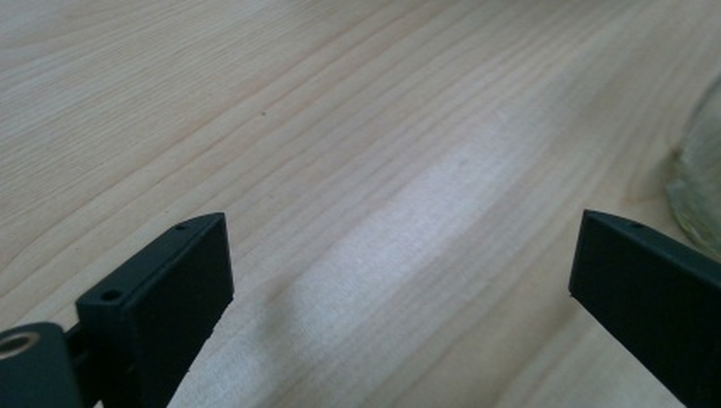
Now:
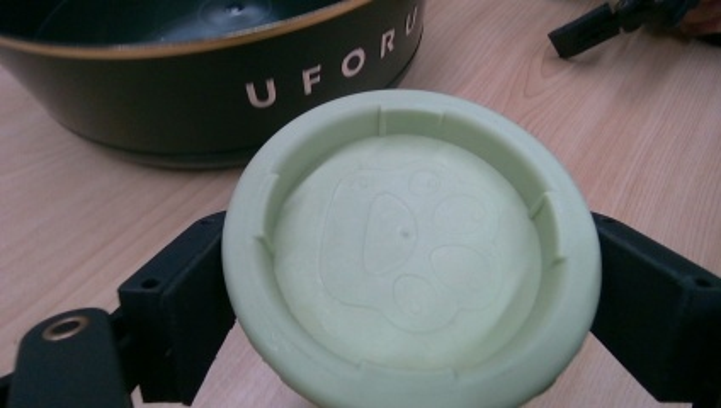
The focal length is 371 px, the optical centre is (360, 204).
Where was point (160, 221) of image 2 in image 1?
[400, 18]
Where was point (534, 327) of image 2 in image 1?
out of view
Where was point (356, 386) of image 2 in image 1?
out of view
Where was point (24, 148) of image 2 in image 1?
out of view
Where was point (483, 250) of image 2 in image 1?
out of view
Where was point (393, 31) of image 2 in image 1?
out of view
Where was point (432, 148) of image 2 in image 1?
out of view
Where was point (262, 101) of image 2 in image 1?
out of view
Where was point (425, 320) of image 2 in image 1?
out of view
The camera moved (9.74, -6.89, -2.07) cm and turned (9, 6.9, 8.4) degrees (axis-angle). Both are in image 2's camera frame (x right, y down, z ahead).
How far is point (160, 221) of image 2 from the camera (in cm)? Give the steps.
In image 1: (400, 18)
Lens distortion: small
Without the rotation = (400, 18) rotated by (-9, -6.9, -8.4) degrees = (332, 86)
Disparity in x = 332 - 160 = 172 px
Pixels from centre = 332 - 360 = -28 px
Depth = (focal length × move right - pixels from centre × move ahead) / disparity = (371 × 9.74 - (-28) × (-2.07)) / 172 = (3613.54 - 57.96) / 172 = 3555.58 / 172 = 20.7 cm
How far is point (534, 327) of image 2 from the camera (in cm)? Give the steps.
In image 1: out of view, so can't triangulate
Depth ≈ 6.8 cm
